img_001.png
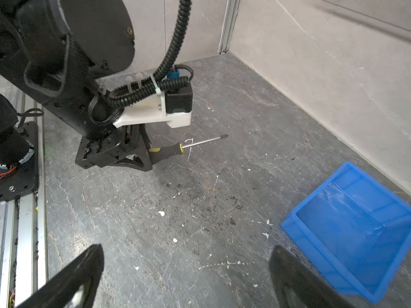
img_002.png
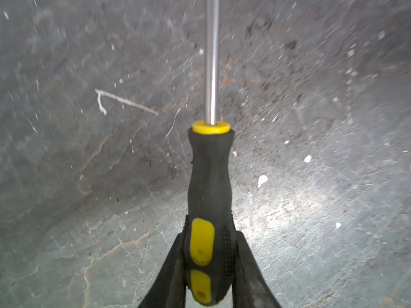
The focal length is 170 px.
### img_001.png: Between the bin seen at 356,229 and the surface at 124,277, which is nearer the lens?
The surface at 124,277 is closest.

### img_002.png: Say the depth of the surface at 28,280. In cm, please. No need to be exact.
It's roughly 19cm from the lens.

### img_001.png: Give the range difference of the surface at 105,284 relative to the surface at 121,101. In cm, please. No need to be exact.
Just about 8cm.

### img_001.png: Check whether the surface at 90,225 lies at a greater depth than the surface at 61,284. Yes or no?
yes

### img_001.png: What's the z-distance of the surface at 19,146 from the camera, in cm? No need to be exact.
31cm or so.

